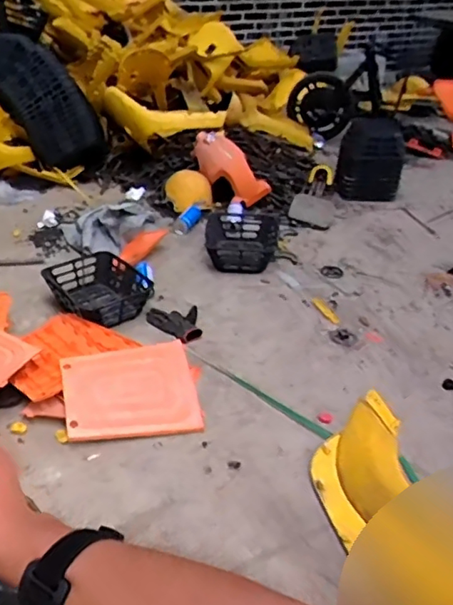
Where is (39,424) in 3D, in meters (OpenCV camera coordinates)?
(-0.458, 0.298, 1.336)

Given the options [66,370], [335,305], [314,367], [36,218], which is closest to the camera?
[66,370]

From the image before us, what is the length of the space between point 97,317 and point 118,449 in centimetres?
47.6

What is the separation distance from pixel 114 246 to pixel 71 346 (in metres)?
0.721

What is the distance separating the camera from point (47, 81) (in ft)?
8.725

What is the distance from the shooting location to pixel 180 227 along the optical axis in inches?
94.77

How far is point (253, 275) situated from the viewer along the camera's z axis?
7.021 ft

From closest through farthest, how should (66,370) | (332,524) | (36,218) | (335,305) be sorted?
1. (332,524)
2. (66,370)
3. (335,305)
4. (36,218)

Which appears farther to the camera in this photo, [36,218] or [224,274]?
[36,218]

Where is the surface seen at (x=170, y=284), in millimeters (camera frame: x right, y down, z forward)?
(-198, -64, 1981)

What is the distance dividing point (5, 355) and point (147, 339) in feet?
1.432

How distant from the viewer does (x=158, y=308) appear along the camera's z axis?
1909mm

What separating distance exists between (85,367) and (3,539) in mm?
1069

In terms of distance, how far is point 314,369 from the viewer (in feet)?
5.359

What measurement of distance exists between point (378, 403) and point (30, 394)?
861 millimetres

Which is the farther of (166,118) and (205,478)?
(166,118)

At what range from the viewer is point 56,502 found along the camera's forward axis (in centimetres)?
118.5

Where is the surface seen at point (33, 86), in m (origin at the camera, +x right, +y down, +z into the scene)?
(-0.910, -1.019, 2.633)

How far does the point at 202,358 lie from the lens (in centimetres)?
163.1

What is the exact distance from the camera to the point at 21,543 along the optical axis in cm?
35.6

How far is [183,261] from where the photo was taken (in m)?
2.061

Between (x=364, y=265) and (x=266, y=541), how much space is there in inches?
57.54

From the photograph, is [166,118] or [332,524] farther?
[166,118]
